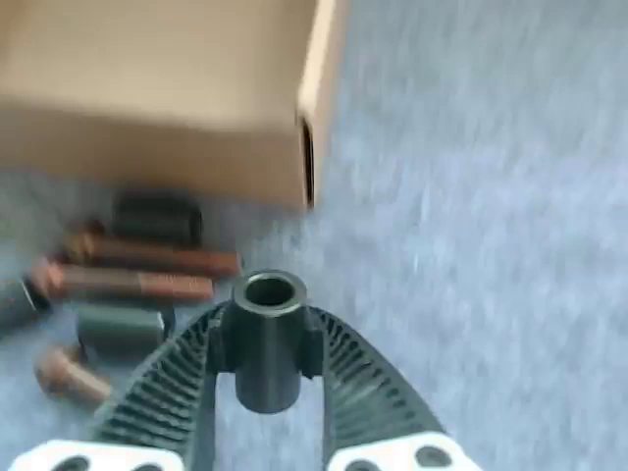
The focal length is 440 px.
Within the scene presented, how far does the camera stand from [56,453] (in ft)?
0.237

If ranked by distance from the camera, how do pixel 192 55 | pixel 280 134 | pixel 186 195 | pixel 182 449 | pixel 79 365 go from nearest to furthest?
1. pixel 182 449
2. pixel 280 134
3. pixel 79 365
4. pixel 186 195
5. pixel 192 55

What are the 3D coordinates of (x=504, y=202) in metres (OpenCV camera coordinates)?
(0.088, -0.016, 0.213)

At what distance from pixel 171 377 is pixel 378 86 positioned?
0.640 ft

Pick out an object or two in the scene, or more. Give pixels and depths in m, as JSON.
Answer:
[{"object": "held sleeve", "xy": [267, 368], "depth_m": 0.111}]

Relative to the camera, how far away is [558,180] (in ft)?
0.710

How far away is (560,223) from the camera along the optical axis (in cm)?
20.8

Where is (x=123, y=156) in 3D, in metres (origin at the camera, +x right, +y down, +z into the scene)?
(-0.086, -0.034, 0.192)

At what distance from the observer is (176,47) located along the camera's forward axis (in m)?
0.261

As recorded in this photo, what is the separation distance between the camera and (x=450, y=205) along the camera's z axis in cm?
21.4

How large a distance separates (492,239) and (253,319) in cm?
14.1

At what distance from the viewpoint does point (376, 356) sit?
0.101 m

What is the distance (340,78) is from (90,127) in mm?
131

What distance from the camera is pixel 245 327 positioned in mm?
106

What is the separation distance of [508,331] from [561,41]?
167 mm

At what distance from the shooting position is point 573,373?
18.3cm

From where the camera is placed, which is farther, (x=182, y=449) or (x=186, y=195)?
(x=186, y=195)

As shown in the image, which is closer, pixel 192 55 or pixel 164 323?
pixel 164 323
